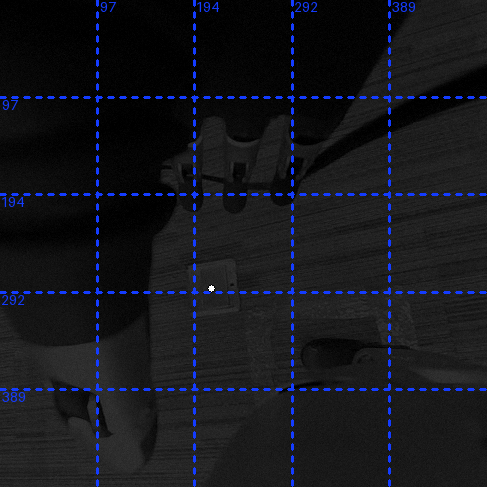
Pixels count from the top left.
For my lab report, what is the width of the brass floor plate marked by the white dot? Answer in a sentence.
A gripper closing on the brass floor plate marked by the white dot needs an opening of about 118 millimeters.
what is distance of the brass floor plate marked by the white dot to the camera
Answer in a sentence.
In camera coordinates, the brass floor plate marked by the white dot has a depth of 676 millimeters.
